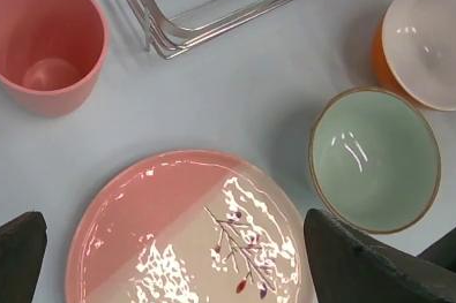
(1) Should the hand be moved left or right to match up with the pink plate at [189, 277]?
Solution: Right
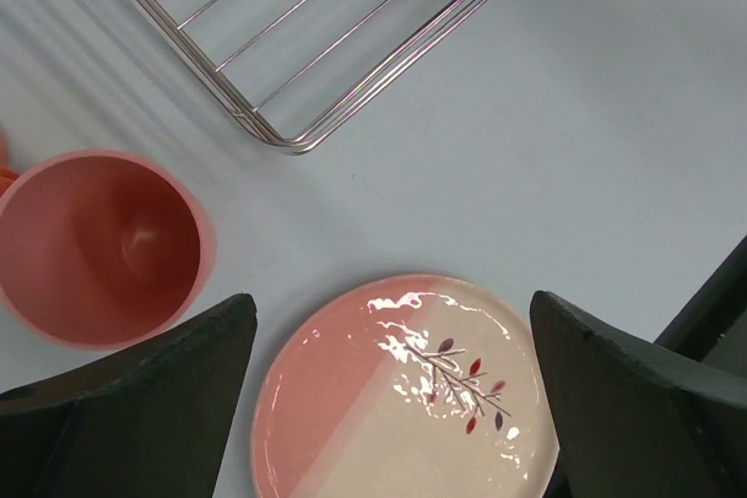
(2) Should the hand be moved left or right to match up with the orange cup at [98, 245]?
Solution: Left
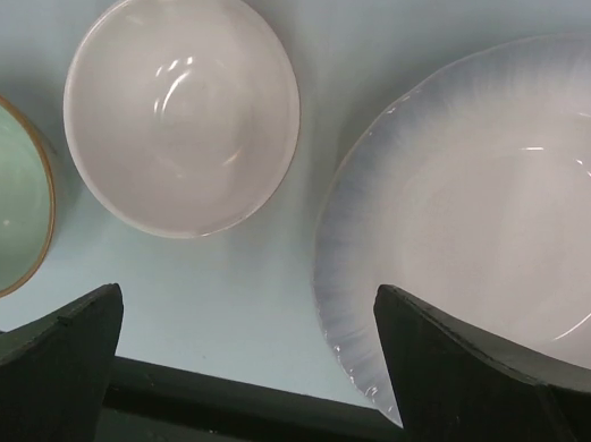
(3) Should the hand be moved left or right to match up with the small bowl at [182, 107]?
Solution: Left
